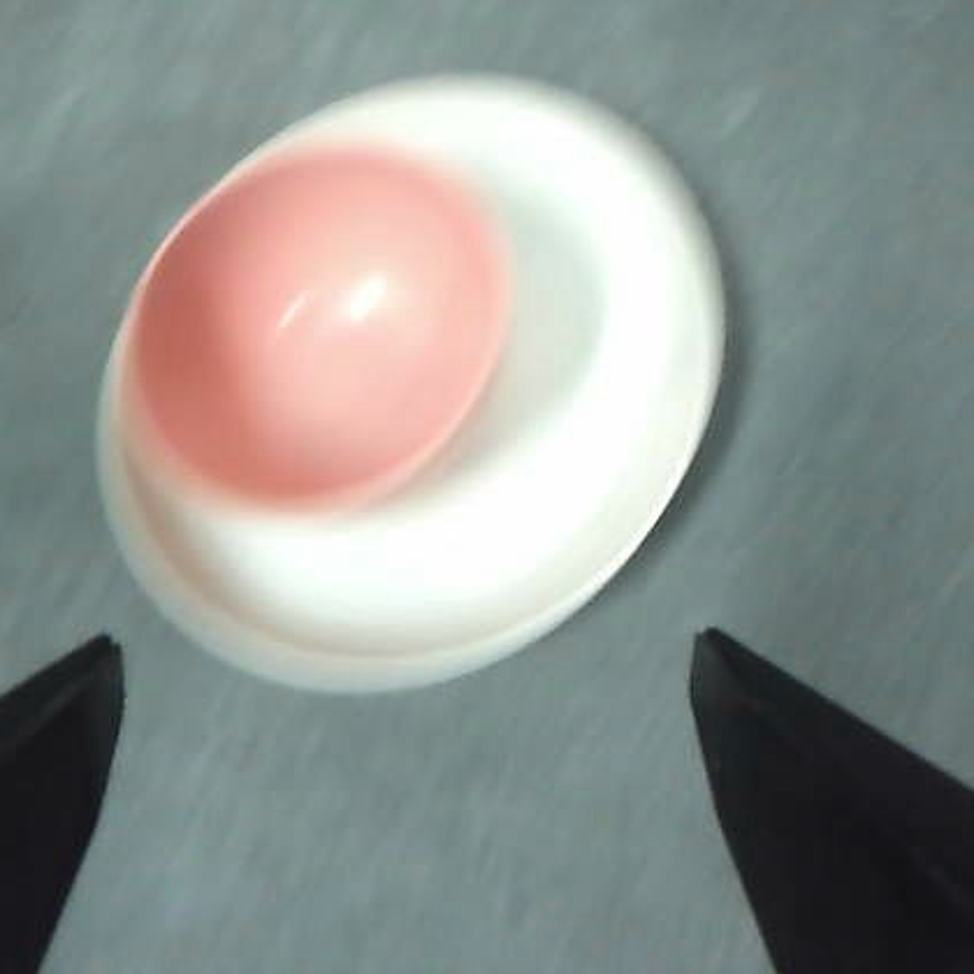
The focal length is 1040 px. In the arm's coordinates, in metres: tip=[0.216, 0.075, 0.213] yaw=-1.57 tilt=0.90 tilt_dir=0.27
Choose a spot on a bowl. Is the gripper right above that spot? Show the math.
Bowl: pixel (323, 309)
Where the gripper would land: (626, 845)
Offset right in the image: about -0.091 m
Offset up in the image: about 0.182 m
Image right, in the arm's axes = (cos(yaw), sin(yaw)) = (cos(-1.57), sin(-1.57)) = (0.001, -1.000)
Image up, in the arm's axes = (-sin(yaw), cos(yaw)) = (1.000, 0.001)
Move = offset right * image right + offset up * image up = -0.091 * (0.001, -1.000) + 0.182 * (1.000, 0.001) = (0.182, 0.091) m
Target = tip + move = (0.216, 0.075) + (0.182, 0.091) = (0.398, 0.166) m
Length of the move = sqrt(0.182^2 + 0.091^2) = 0.203 m
Lined up (within 0.02 m)? 0.203 >= 0.02, so no
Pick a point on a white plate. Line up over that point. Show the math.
White plate: pixel (420, 587)
Where the gripper would land: (626, 845)
Offset right in the image: about -0.056 m
Offset up in the image: about 0.075 m
Image right, in the arm's axes = (cos(yaw), sin(yaw)) = (cos(-1.57), sin(-1.57)) = (0.001, -1.000)
Image up, in the arm's axes = (-sin(yaw), cos(yaw)) = (1.000, 0.001)
Move = offset right * image right + offset up * image up = -0.056 * (0.001, -1.000) + 0.075 * (1.000, 0.001) = (0.075, 0.056) m
Target = tip + move = (0.216, 0.075) + (0.075, 0.056) = (0.291, 0.131) m
Length of the move = sqrt(0.075^2 + 0.056^2) = 0.094 m
Already lined up (within 0.02 m)? 0.094 >= 0.02, so no
